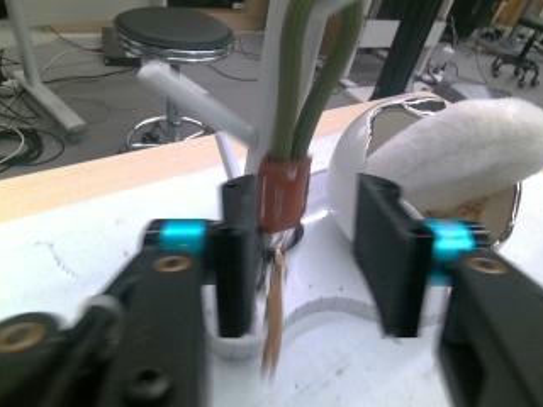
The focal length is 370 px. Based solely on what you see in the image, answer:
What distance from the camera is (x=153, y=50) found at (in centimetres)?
90.1

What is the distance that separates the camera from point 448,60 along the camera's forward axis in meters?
3.104

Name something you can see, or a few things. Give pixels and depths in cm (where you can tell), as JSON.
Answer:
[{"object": "fleecy cloth", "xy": [465, 143], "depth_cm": 18.7}, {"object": "hanging tassel keyring", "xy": [284, 190]}]

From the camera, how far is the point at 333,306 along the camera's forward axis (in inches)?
10.00

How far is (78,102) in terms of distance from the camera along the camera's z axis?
1.565 metres

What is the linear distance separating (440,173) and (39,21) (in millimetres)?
1705

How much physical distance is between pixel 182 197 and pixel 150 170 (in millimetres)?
53

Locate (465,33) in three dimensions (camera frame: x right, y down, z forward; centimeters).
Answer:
(189.5, -166.4, 354.9)

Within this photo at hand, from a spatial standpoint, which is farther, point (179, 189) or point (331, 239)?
point (179, 189)

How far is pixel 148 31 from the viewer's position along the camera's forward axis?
3.004ft

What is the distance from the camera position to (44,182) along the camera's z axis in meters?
0.306

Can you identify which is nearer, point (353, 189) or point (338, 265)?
point (353, 189)

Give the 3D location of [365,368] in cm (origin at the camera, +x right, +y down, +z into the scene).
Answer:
(5.9, 10.4, 22.9)

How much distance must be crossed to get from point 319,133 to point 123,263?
0.285 m

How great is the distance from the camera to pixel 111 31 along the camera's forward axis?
6.721ft

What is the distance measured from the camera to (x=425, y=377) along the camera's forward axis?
0.761 feet

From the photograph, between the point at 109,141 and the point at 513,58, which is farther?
the point at 513,58

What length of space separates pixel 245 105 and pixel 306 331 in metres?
1.741
